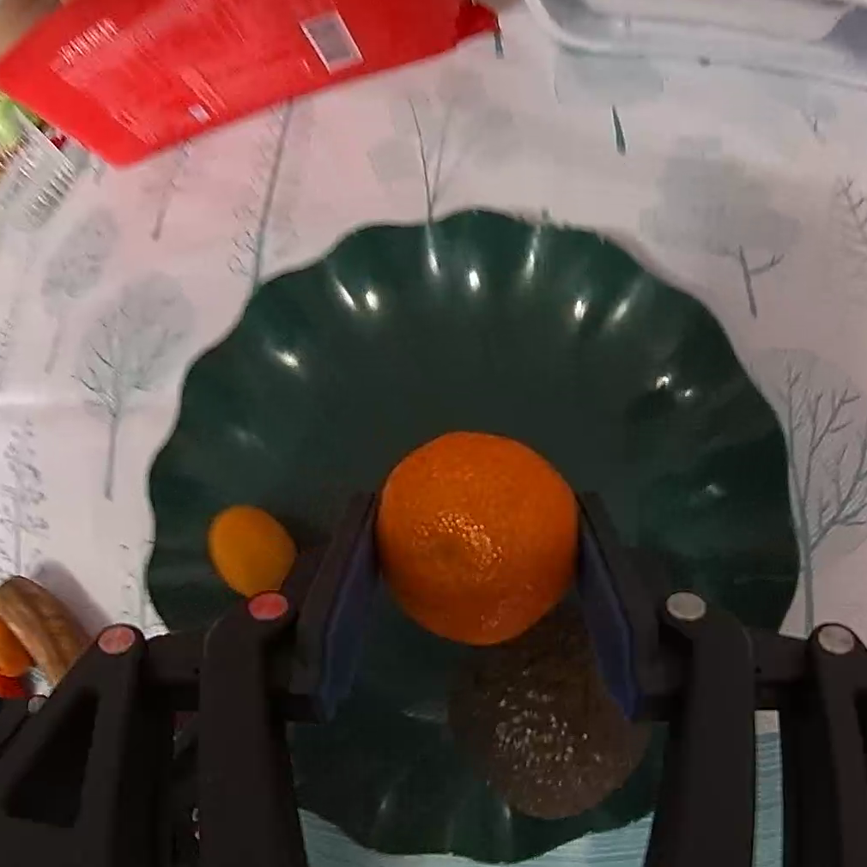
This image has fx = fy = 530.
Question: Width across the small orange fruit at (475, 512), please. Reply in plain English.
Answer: Looks like 1.6 inches.

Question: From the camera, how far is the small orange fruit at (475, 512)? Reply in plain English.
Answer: Roughly 3.8 inches from the viewpoint.

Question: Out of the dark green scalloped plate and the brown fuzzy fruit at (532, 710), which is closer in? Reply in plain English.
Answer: The nearer one is the brown fuzzy fruit.

